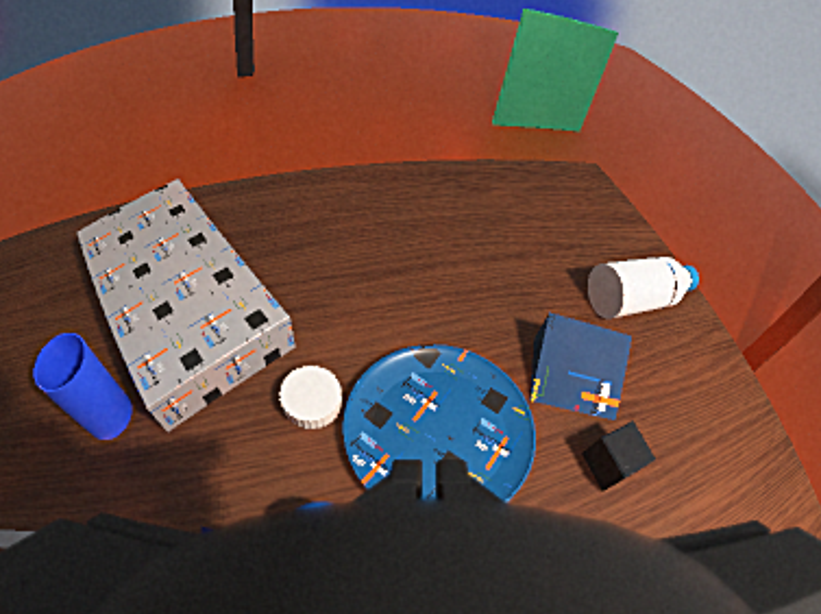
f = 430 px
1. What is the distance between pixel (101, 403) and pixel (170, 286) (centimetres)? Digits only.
11.0
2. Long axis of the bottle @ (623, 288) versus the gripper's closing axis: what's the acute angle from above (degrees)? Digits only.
20
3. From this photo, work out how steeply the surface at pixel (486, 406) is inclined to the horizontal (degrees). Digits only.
2
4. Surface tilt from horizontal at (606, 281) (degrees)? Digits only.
89
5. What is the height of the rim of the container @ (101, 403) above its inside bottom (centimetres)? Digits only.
7.2
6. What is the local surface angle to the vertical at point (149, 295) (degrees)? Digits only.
90
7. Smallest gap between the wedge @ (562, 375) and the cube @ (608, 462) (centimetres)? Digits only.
1.7
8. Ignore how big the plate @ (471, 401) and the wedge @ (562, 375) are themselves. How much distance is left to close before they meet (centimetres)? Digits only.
1.4
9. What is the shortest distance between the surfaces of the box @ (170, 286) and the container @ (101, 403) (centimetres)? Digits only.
1.6
